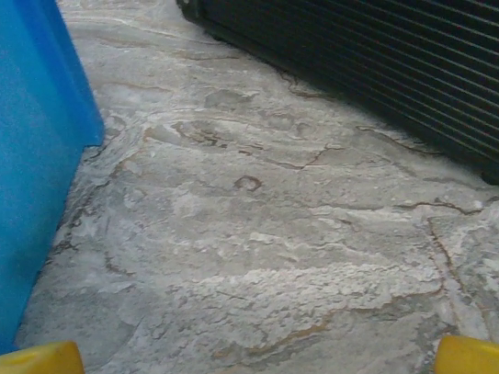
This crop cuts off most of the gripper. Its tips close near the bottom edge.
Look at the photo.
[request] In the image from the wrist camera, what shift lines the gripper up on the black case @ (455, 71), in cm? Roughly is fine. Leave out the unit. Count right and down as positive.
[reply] [+9, -6]
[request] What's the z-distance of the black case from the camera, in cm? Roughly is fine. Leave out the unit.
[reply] 17
